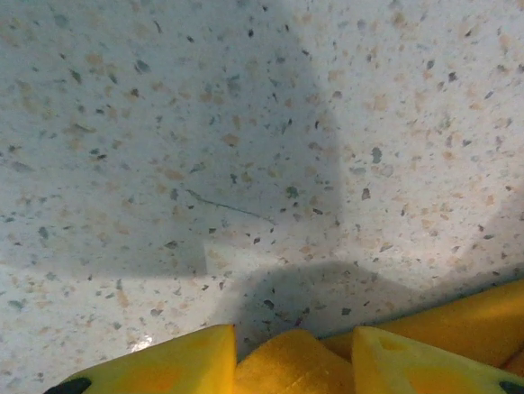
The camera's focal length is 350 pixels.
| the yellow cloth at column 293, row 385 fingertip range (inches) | 0.5 |
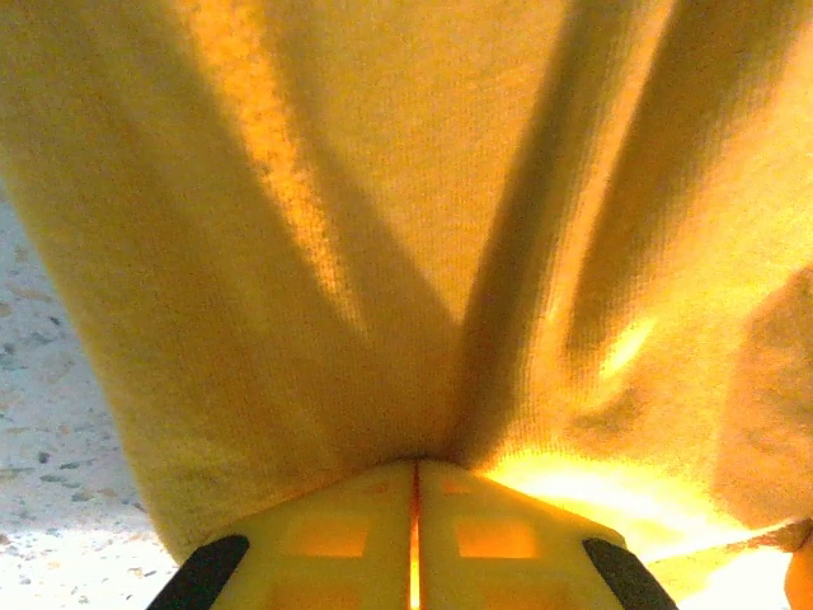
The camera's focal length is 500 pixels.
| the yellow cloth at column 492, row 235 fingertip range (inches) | 2.0 |
